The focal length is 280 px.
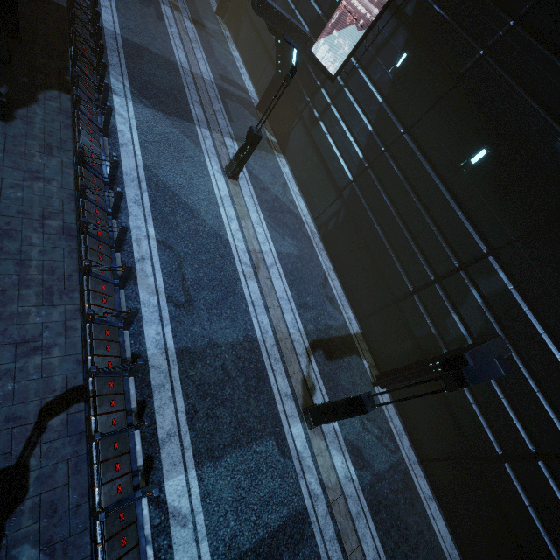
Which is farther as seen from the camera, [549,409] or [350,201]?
[350,201]

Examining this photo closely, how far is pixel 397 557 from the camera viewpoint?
8555 millimetres

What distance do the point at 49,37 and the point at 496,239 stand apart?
18.1 m

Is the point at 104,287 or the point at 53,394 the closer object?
the point at 53,394

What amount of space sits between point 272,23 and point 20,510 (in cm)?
2007

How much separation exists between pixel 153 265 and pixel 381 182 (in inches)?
391

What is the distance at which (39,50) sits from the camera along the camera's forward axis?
10.2 metres

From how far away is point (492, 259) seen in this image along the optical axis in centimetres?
929

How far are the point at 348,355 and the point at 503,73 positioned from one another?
36.6 feet

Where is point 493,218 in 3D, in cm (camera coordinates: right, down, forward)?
(716, -207, 941)

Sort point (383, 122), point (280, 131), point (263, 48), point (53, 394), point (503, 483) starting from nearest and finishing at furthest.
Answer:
point (53, 394)
point (503, 483)
point (383, 122)
point (280, 131)
point (263, 48)

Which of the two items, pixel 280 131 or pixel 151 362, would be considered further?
pixel 280 131

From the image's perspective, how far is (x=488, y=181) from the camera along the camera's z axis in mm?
9508

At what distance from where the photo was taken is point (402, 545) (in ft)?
29.0

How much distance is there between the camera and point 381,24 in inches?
495

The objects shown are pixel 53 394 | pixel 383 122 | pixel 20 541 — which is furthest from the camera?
pixel 383 122

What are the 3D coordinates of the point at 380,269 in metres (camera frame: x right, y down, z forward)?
(4.48, -0.49, 12.53)

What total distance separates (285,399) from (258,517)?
3.00 m

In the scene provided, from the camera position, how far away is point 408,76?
11648 millimetres

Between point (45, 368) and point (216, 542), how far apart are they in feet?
17.5

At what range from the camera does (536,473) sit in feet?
27.5

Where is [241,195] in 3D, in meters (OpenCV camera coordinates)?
(-1.79, -3.89, 12.90)

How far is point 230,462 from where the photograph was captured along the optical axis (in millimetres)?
7168
